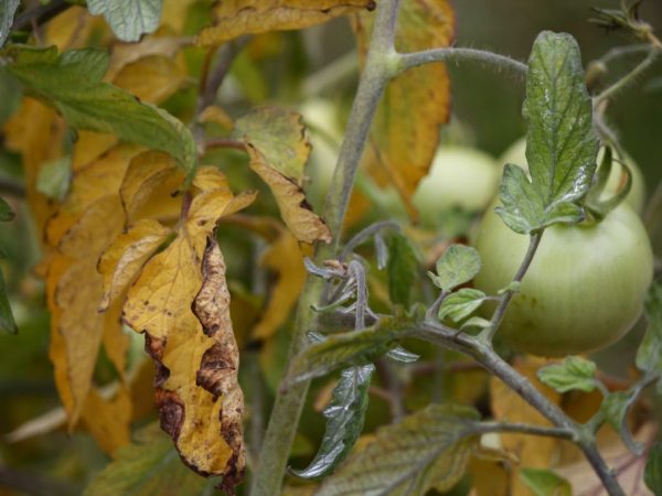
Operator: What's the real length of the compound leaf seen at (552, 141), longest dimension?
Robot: 6.5cm
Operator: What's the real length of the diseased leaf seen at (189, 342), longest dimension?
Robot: 10.1cm
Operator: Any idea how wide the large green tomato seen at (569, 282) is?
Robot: 6.5cm
